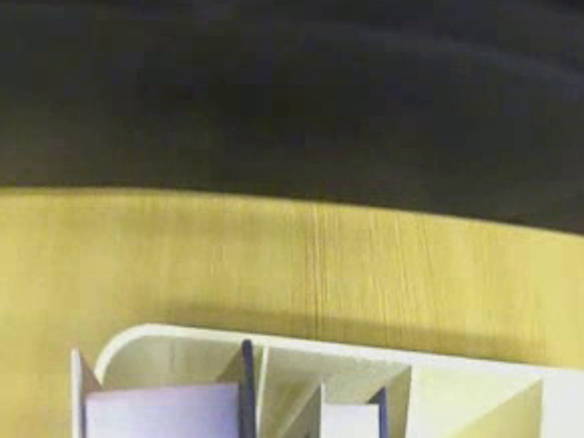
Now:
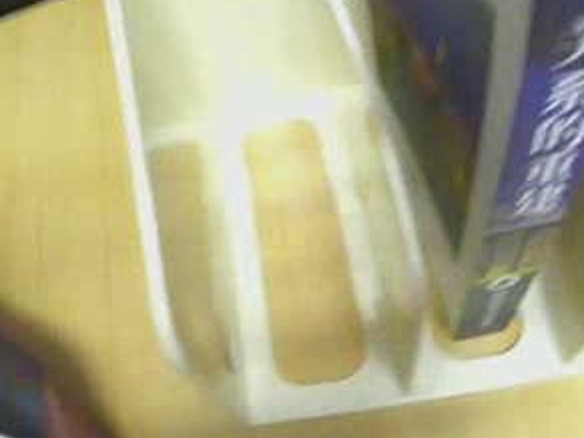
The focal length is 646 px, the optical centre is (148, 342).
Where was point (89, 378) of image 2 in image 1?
out of view
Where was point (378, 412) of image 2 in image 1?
out of view
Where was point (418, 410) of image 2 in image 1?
out of view
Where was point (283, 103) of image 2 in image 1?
hidden
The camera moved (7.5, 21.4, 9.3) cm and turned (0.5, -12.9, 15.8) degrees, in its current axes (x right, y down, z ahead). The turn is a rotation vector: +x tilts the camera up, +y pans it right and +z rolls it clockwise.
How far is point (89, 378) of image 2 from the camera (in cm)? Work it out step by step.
Same point in image 1: out of view, so can't triangulate
Estimated depth ≈ 37.1 cm
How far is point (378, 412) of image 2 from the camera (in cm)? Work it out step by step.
Same point in image 1: out of view, so can't triangulate
Estimated depth ≈ 30.3 cm
